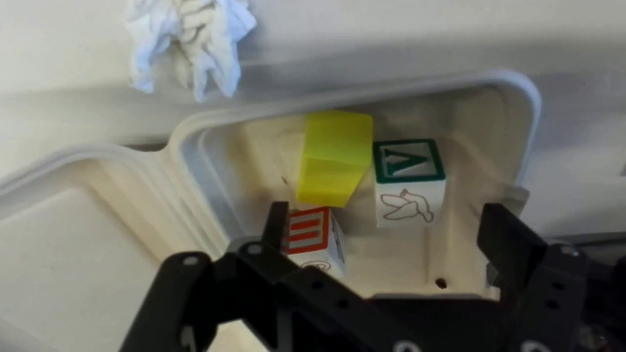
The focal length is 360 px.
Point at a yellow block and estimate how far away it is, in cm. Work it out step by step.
Position in the image: (335, 159)
Endpoints: (302, 154), (372, 163)
Size in the image = √((372 − 302)² + (163 − 154)²) = 71 px
Actual size ≈ 3.2 cm
Depth = focal length × actual size ÷ size in the image = 360 × 3.2 ÷ 71 = 16.2 cm
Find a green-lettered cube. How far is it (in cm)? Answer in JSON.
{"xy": [411, 183], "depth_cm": 16.1}
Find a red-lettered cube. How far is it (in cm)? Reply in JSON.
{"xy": [309, 236], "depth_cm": 19.7}
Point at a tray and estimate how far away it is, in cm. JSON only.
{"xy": [381, 266], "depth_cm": 25.5}
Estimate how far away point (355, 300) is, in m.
0.085
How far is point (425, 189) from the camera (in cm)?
16.3
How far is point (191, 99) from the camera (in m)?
0.166
